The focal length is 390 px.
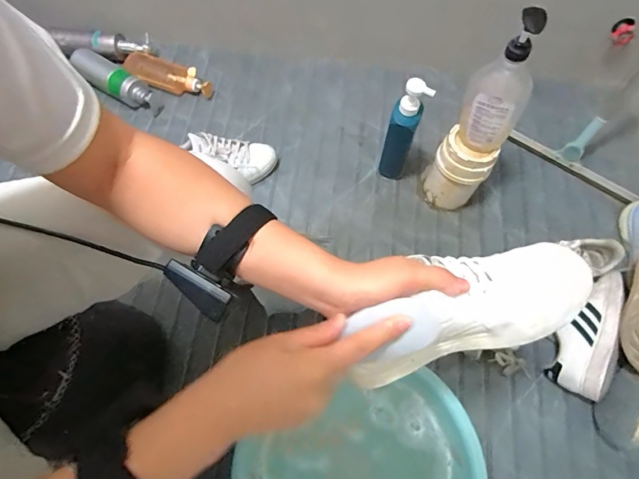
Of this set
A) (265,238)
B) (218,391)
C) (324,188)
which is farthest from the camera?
(324,188)

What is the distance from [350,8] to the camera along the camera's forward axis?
102.1 cm

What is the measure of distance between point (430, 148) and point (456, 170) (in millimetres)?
193

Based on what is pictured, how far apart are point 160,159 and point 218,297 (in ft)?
0.43

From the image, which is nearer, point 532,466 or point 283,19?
point 532,466

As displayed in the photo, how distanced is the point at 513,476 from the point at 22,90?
881mm

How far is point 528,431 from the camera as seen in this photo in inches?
28.57

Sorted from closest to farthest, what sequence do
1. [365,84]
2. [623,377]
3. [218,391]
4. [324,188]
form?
[218,391] → [623,377] → [324,188] → [365,84]

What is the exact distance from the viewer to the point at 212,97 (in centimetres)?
99.5

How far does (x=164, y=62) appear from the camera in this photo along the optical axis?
3.281 feet

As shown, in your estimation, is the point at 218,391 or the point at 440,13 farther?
the point at 440,13

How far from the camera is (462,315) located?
0.34 meters

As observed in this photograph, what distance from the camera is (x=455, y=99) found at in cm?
98.2

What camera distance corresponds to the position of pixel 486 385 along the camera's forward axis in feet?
2.48

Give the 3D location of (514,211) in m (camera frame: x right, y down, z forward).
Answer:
(0.432, -0.061, 0.857)

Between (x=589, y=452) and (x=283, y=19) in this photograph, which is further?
(x=283, y=19)

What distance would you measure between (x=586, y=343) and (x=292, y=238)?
665mm

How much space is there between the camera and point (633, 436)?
62.0 centimetres

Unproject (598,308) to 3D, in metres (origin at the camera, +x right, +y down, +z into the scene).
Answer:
(0.523, 0.128, 0.724)

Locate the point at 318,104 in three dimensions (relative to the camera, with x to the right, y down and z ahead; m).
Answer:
(-0.002, -0.349, 1.003)

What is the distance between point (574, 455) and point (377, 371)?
60.0 cm

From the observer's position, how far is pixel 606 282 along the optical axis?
745mm

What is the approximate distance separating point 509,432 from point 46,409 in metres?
0.75
